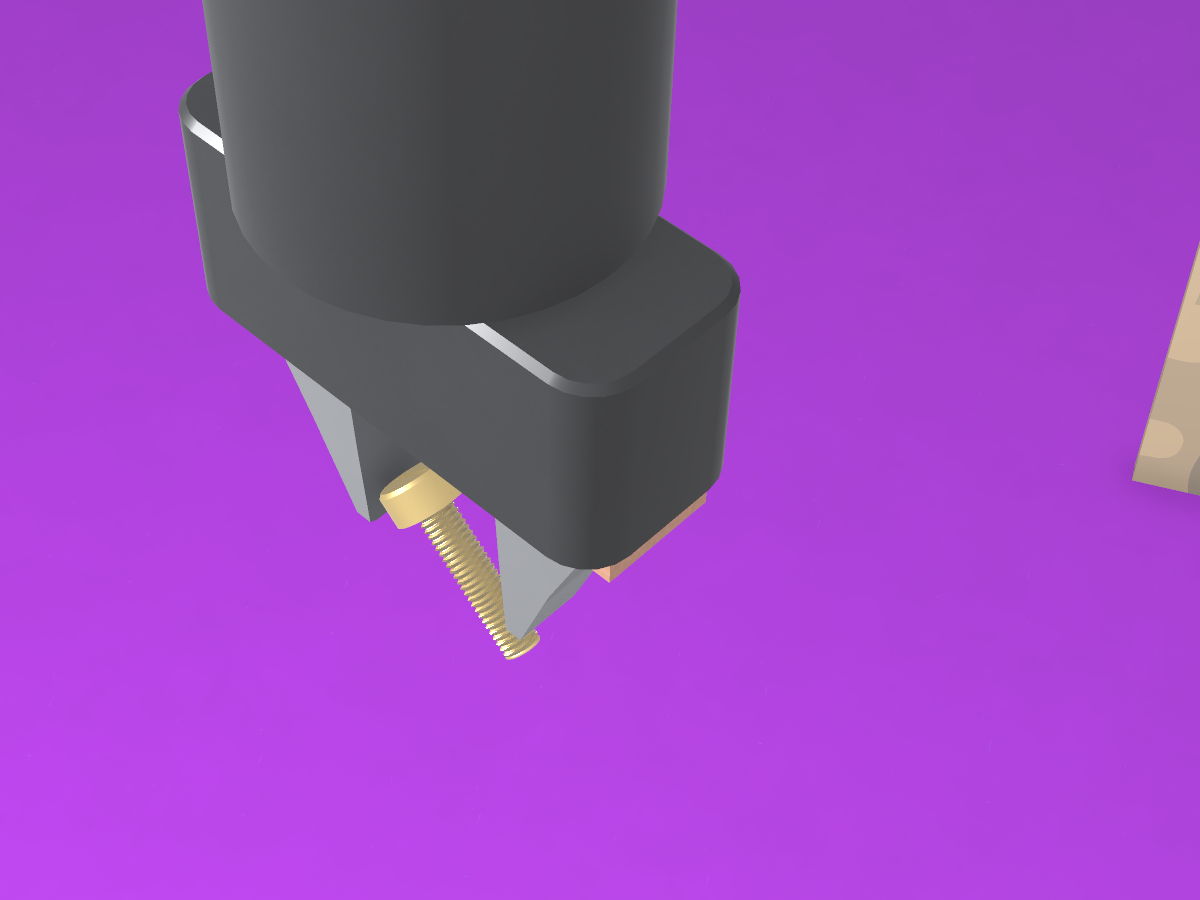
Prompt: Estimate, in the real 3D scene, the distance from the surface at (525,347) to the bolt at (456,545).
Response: Approximately 9.5 cm.

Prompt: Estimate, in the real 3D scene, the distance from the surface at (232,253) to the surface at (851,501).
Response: Approximately 152.9 cm.

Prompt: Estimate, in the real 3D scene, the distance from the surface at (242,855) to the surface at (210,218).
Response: Approximately 133.0 cm.

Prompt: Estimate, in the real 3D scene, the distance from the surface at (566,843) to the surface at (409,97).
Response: Approximately 139.6 cm.

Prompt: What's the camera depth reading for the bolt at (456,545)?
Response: Approximately 39.6 cm.

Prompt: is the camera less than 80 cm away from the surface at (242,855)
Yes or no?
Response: No.

